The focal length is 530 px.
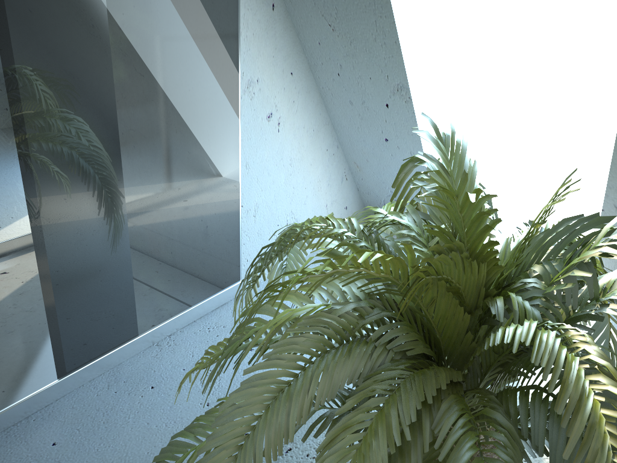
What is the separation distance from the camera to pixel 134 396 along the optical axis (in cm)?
155

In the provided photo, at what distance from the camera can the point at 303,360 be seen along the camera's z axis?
852mm

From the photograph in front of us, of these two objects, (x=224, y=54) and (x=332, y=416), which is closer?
(x=332, y=416)

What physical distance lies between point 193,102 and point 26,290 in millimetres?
715

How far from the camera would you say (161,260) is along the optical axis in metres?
1.71

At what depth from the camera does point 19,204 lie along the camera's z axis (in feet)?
4.21

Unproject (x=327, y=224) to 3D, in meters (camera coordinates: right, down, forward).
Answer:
(0.04, -0.01, 1.02)

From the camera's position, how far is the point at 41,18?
121 cm

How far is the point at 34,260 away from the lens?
4.44ft

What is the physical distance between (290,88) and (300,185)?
42 cm

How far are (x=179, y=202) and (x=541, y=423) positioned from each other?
1264mm

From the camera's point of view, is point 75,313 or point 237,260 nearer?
point 75,313

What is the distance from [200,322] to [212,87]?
0.82 metres

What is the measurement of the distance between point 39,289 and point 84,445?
0.42m

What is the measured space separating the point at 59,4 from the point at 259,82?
0.75 meters

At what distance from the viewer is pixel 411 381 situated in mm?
835

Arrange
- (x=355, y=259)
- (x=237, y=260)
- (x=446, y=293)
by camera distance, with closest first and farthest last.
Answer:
(x=355, y=259) < (x=446, y=293) < (x=237, y=260)

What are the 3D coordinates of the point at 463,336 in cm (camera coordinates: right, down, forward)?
(27, 18, 94)

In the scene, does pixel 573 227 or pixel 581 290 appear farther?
pixel 581 290

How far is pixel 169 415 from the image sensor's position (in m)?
1.49

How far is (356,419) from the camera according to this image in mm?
794

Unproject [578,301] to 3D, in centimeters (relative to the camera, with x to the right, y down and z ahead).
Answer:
(48, 12, 94)

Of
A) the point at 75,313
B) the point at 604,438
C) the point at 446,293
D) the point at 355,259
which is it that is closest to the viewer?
the point at 604,438
